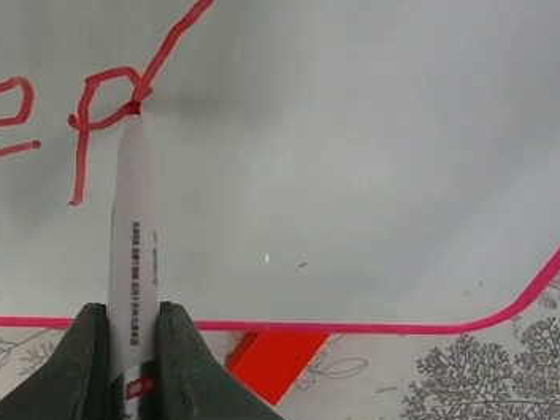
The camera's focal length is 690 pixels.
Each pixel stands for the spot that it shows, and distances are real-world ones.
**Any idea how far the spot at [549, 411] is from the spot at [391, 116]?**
About 216 mm

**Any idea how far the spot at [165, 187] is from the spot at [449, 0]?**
About 89 mm

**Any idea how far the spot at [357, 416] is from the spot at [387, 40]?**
About 201 mm

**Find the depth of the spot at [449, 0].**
About 167 mm

